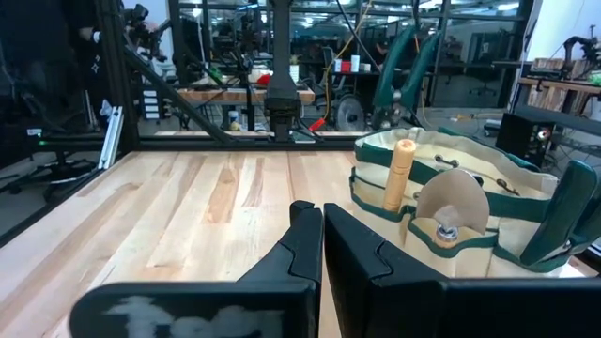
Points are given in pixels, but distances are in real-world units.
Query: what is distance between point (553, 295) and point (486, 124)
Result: Around 481.1 cm, point to point.
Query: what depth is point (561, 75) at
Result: 306.2 cm or so.
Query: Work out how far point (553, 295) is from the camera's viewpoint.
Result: 3.5 cm, roughly.
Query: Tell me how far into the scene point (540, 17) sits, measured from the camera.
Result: It's 402.8 cm away.
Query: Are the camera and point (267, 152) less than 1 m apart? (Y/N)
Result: Y
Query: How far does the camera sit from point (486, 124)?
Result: Close to 409.7 cm.
